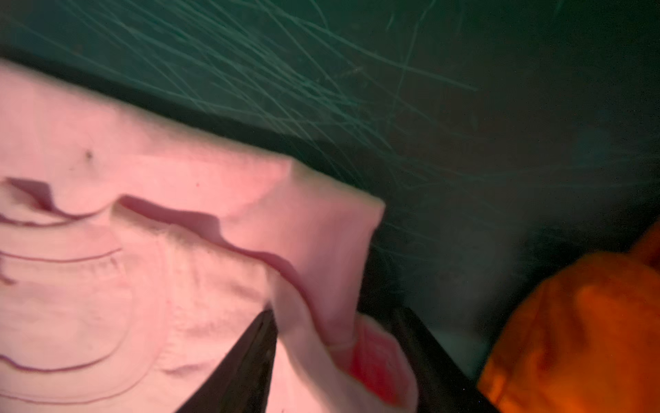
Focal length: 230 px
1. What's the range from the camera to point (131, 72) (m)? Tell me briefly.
In this image, the depth of point (131, 72) is roughly 0.082 meters.
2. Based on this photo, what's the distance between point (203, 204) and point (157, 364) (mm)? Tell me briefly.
A straight line from point (203, 204) to point (157, 364) would be 72 millimeters long.
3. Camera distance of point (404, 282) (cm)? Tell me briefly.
Relative to the camera, point (404, 282) sits at a depth of 9.8 centimeters.
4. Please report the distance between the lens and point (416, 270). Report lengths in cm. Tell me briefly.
In this image, the depth of point (416, 270) is roughly 9.7 centimeters.
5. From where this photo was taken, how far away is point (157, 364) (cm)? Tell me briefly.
From the lens, point (157, 364) is about 9.9 centimeters away.
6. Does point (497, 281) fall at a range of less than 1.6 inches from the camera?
No
